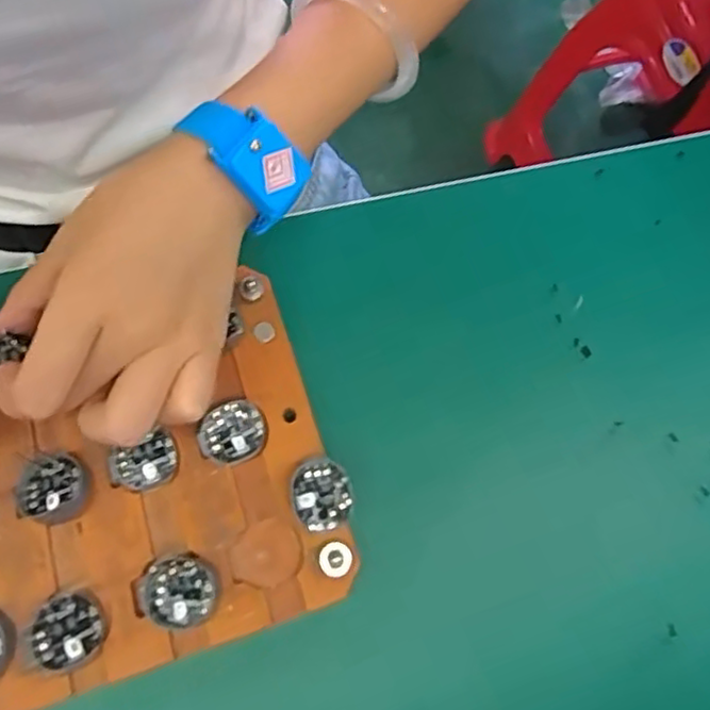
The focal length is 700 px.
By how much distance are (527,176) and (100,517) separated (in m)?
0.271

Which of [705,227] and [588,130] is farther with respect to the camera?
[588,130]

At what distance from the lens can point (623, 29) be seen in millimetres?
821

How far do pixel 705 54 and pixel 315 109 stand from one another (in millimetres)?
596

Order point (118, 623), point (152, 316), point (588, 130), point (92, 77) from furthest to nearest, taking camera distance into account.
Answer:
point (588, 130) → point (118, 623) → point (152, 316) → point (92, 77)

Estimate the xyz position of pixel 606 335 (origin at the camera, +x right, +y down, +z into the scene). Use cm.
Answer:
(12.2, -1.4, 36.6)

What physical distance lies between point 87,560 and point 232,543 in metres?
0.060

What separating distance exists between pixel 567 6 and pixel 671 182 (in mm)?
983

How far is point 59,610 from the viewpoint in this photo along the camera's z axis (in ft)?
0.965

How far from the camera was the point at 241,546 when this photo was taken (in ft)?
1.029

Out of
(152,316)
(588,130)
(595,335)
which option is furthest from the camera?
(588,130)

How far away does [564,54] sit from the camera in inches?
36.23

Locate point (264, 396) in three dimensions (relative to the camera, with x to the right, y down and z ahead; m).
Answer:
(-0.043, 0.016, 0.329)

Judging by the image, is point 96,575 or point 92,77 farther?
point 96,575

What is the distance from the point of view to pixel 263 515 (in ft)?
1.041

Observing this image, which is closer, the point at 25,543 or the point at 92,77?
the point at 92,77

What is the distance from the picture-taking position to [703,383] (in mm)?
364

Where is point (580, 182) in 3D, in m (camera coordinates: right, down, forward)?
(0.123, -0.098, 0.390)

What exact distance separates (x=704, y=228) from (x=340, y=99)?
8.33 inches

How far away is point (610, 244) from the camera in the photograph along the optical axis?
38.1 centimetres

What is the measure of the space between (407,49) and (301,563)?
0.224 m

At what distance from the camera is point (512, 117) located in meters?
1.065

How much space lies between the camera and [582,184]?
389mm
